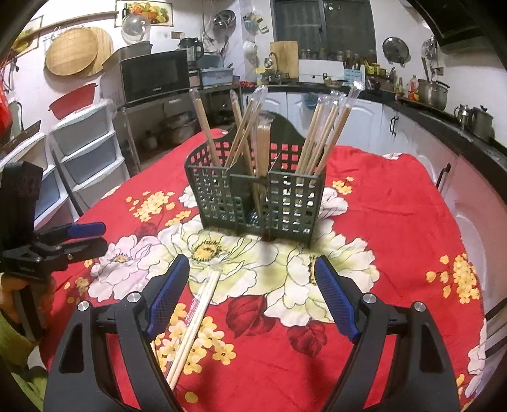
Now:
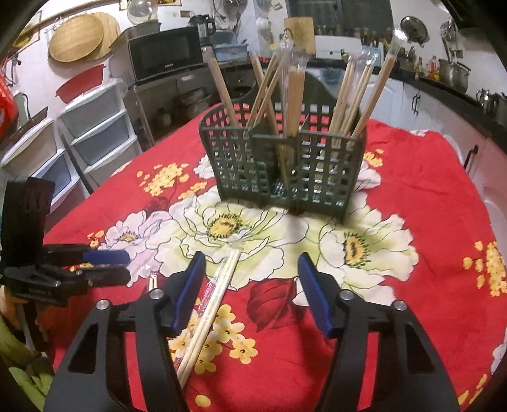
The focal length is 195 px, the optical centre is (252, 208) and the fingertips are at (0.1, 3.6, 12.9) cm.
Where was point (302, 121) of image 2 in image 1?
[273, 159]
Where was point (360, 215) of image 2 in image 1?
[325, 240]
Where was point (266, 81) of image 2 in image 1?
[243, 124]
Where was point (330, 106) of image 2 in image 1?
[299, 145]
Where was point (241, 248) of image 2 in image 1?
[220, 270]
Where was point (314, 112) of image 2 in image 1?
[285, 150]
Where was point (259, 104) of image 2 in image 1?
[237, 143]
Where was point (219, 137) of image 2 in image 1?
[202, 174]
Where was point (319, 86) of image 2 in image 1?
[290, 127]
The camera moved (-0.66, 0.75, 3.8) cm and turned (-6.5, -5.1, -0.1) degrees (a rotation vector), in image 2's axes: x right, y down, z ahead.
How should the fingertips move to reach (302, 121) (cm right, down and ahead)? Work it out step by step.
In image 1: (273, 159)
Lens distortion: too large to triangulate
Depth ≈ 22.1 cm
Right of the camera ≈ 6.2 cm
Down from the camera ≈ -10.8 cm
From the fingertips = (right, down, depth) - fingertips = (6.2, -10.8, 22.1) - (0.1, 3.6, 12.9) = (6.1, -14.4, 9.2) cm
Between the fingers? no
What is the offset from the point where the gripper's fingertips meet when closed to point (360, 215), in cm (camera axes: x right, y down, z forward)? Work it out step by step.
In image 1: (325, 240)
Lens distortion: too large to triangulate
Depth ≈ 21.1 cm
Right of the camera ≈ 13.2 cm
Down from the camera ≈ 0.9 cm
From the fingertips = (right, down, depth) - fingertips = (13.2, 0.9, 21.1) - (0.1, 3.6, 12.9) = (13.1, -2.7, 8.2) cm
Between the fingers? no
